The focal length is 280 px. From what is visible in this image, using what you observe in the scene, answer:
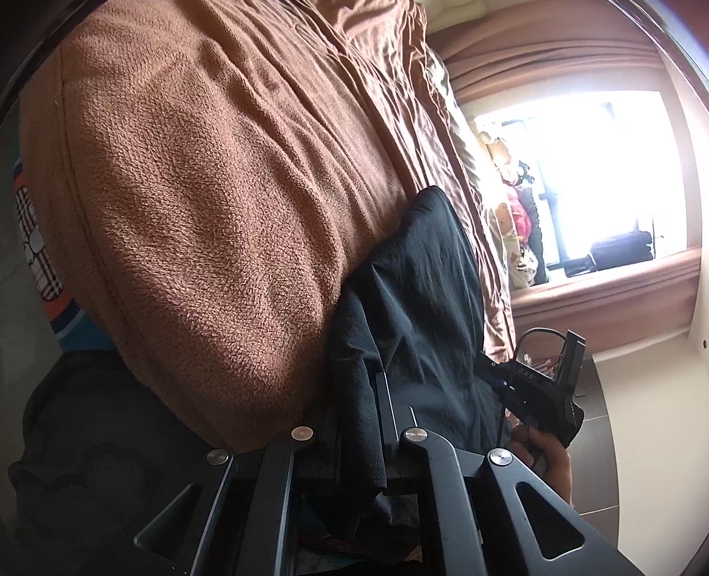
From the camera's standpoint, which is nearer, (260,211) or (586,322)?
(260,211)

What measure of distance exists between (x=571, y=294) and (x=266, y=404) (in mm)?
2008

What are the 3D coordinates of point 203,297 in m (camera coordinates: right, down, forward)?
(-0.046, 0.002, 0.075)

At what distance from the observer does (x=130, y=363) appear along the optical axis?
0.07 m

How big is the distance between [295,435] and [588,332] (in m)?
2.28

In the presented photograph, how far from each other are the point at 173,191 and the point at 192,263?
0.083ft

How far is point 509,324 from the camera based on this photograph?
103.0 cm

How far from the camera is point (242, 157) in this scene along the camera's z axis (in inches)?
3.80

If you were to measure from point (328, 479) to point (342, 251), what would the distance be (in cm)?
10.3

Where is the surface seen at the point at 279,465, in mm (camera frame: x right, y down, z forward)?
(-20, 47, 61)

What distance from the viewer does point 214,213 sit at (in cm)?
8.2

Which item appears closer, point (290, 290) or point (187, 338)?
point (187, 338)

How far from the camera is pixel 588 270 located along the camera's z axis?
1.77 metres

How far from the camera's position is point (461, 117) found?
1.05 meters

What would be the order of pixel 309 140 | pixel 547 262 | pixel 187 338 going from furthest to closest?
1. pixel 547 262
2. pixel 309 140
3. pixel 187 338

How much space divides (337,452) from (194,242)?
0.08m

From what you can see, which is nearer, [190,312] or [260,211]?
[190,312]

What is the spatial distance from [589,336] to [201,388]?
233.9 centimetres

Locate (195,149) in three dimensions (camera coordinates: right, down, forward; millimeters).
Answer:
(-55, -50, 77)

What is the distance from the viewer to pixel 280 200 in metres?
0.11

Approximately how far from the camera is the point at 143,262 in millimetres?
61

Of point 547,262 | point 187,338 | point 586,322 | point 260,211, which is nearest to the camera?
point 187,338

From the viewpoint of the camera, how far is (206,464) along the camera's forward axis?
0.06m
